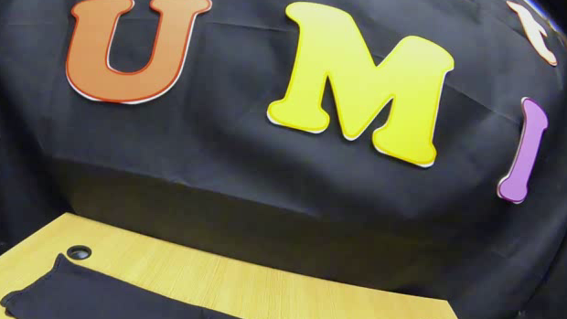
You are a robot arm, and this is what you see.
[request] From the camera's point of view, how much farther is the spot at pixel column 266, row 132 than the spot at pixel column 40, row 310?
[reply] 284 mm more distance.
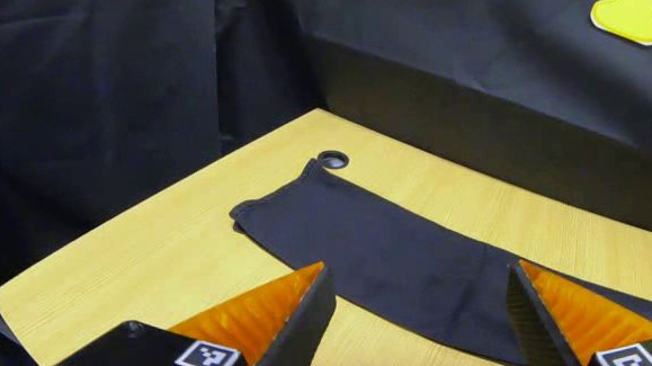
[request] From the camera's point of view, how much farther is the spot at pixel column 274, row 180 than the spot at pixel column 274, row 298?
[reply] 418 mm more distance.
